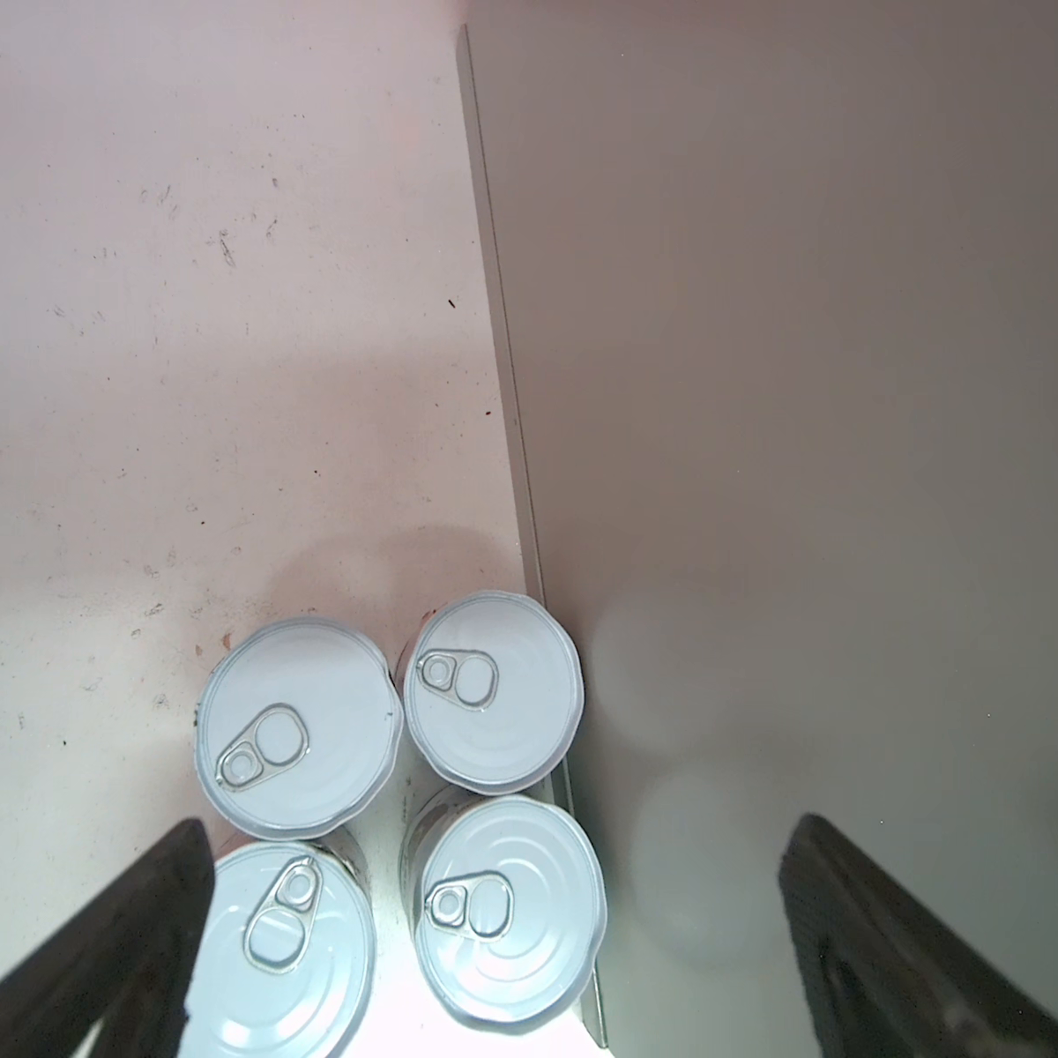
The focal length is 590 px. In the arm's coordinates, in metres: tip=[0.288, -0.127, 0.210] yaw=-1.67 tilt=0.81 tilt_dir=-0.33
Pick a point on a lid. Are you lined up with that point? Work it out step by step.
Lid: at (299, 714)
Where the gripper would land, going straight down: (388, 774)
Error right in the image: about -0.040 m
Error up in the image: about 0.024 m
Image right, in the arm's axes = (cos(yaw), sin(yaw)) = (cos(-1.67), sin(-1.67)) = (-0.099, -0.995)
Image up, in the arm's axes = (-sin(yaw), cos(yaw)) = (0.995, -0.099)
Move = error right * image right + error up * image up = -0.040 * (-0.099, -0.995) + 0.024 * (0.995, -0.099) = (0.028, 0.037) m
Target = tip + move = (0.288, -0.127) + (0.028, 0.037) = (0.316, -0.090) m
Distance to move = sqrt(0.028^2 + 0.037^2) = 0.046 m
Lined up (within 0.02 m)? 0.046 >= 0.02, so no
